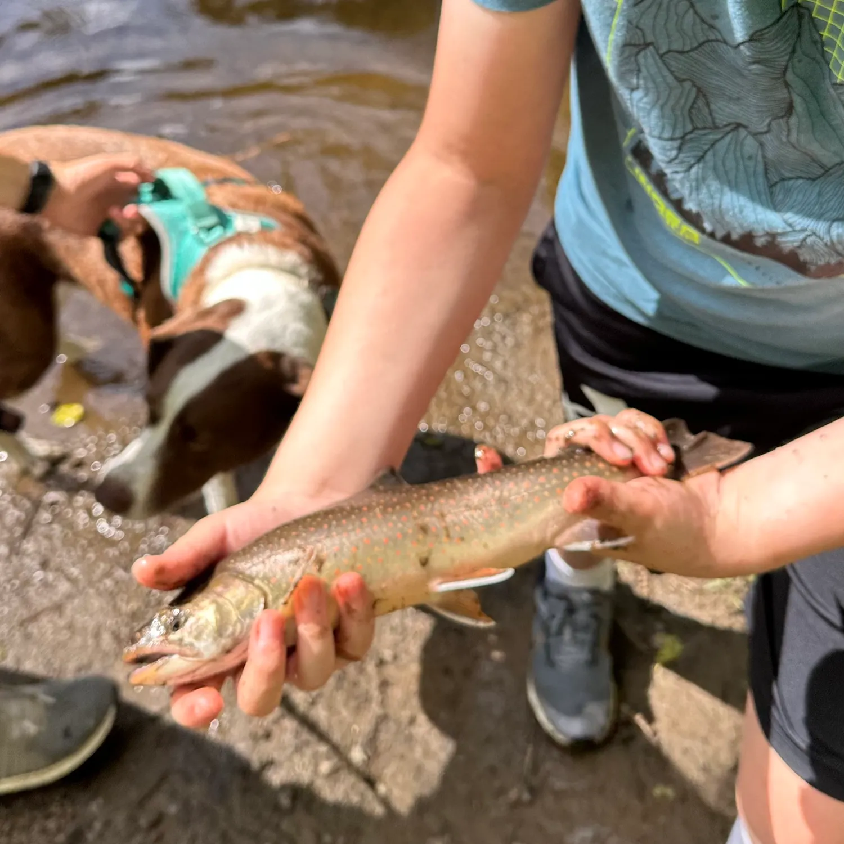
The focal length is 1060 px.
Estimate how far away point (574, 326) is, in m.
1.013
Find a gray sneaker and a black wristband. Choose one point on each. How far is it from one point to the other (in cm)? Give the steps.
Gray sneaker: pixel (573, 664), depth ≈ 116.5 cm
Black wristband: pixel (39, 187), depth ≈ 121.7 cm
Gap in the image plane ≈ 80.5 cm
Depth gap = 121.7 - 116.5 = 5.2 cm
Distance = sqrt(gap in the image plane^2 + depth gap^2) = sqrt(80.5^2 + 5.2^2) = 80.7 cm
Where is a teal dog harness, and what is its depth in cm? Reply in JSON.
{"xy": [180, 226], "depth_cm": 124.6}
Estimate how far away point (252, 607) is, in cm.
80.1
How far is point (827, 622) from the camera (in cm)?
88.7
